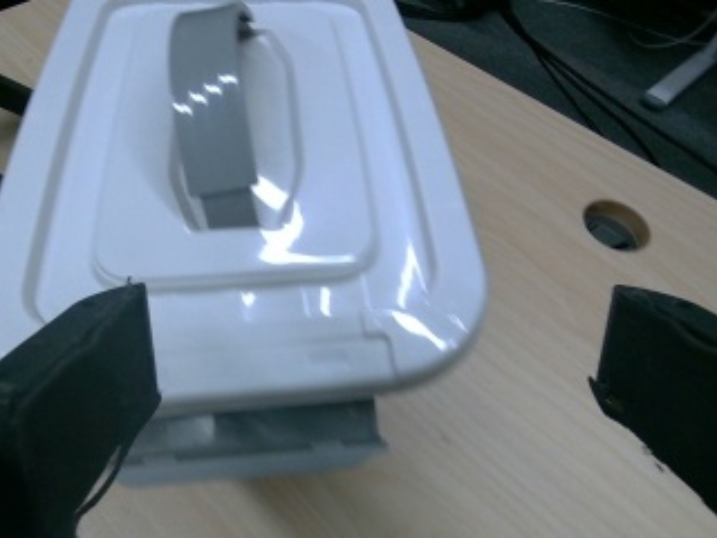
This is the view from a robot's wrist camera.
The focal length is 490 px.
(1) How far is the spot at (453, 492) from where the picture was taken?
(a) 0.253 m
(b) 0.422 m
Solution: (a)
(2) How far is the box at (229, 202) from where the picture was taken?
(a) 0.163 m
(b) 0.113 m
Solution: (a)
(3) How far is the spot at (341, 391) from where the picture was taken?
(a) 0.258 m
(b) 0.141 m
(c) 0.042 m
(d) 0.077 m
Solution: (b)
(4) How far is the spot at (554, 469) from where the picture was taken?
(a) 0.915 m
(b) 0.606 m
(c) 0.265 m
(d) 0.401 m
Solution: (c)
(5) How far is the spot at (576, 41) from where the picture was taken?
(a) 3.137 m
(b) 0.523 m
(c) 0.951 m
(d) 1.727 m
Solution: (d)
